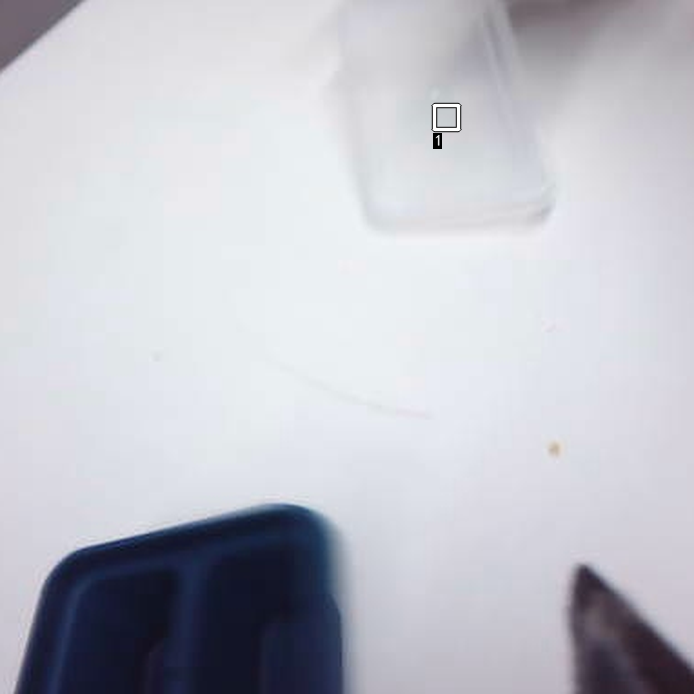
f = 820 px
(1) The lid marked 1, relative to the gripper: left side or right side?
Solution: right
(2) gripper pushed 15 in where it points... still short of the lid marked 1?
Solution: No
